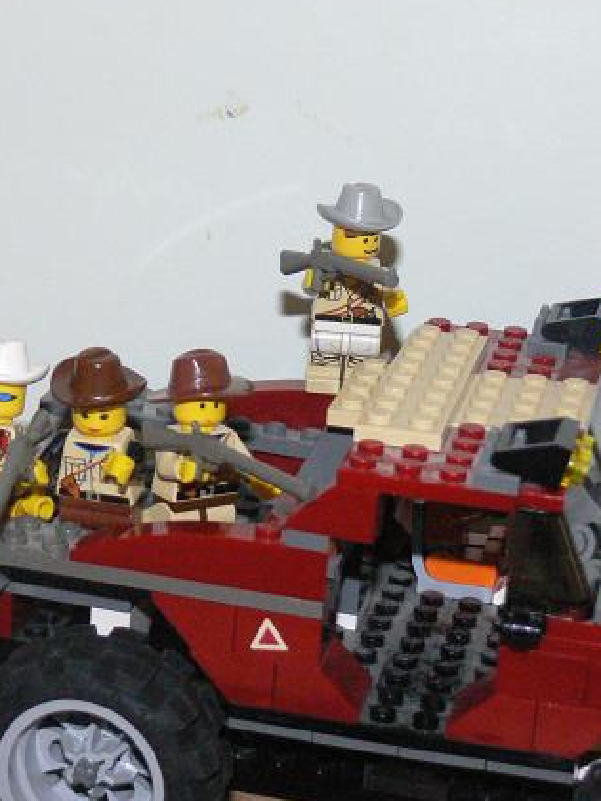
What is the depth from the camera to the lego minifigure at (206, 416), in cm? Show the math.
Edges: (211, 349), (178, 520)
True size across the view ≈ 3.4 cm
Size in the image = √((211 - 178)² + (520 - 349)²) = 174 px
Focal length ≈ 2240 px
Depth = focal length · true size / size in the image = 2240 · 3.4 / 174 = 43.8 cm
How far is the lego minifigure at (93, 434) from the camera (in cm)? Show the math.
Edges: (93, 347), (93, 522)
True size across the view ≈ 3.3 cm
Size in the image = 522 - 347 = 175 px
Depth = focal length · true size / size in the image = 2240 · 3.3 / 175 = 42.2 cm
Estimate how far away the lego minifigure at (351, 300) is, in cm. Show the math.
Edges: (323, 203), (333, 393)
True size across the view ≈ 4.1 cm
Size in the image = √((333 - 323)² + (393 - 203)²) = 190 px
Depth = focal length · true size / size in the image = 2240 · 4.1 / 190 = 48.3 cm
